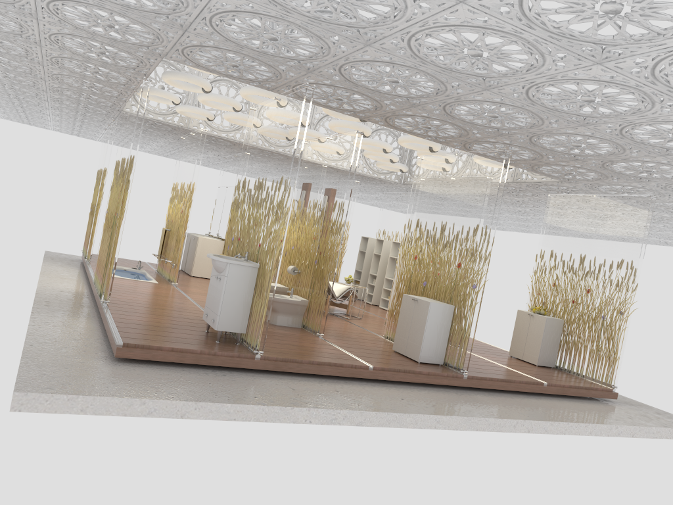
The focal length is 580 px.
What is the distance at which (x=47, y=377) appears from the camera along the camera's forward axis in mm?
4190

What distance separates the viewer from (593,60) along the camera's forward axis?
13.5 ft

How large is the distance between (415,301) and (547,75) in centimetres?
324

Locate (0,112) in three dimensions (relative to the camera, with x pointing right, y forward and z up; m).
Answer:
(-8.41, 14.58, 3.51)

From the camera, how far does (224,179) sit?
497 inches

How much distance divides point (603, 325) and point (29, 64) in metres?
8.65

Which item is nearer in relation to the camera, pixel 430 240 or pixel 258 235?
pixel 258 235

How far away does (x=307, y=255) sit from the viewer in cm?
793

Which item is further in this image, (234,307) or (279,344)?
(279,344)

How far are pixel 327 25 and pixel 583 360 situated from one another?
605cm

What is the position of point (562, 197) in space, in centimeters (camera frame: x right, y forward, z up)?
(349, 900, 85)

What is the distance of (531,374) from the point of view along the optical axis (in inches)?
299

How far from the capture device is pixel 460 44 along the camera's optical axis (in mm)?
4286

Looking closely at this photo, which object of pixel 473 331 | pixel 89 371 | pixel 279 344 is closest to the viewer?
pixel 89 371

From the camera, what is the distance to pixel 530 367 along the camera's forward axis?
821cm

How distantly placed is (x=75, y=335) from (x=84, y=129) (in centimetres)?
1078

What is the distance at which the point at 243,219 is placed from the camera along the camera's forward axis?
653 centimetres

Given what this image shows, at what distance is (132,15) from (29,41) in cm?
244

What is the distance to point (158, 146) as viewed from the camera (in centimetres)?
1549

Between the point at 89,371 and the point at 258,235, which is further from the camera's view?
the point at 258,235

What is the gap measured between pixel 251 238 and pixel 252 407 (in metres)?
2.15

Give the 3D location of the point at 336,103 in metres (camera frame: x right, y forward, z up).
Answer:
(0.00, 7.23, 1.85)

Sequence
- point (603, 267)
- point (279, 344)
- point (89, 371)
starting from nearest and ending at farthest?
point (89, 371) → point (279, 344) → point (603, 267)
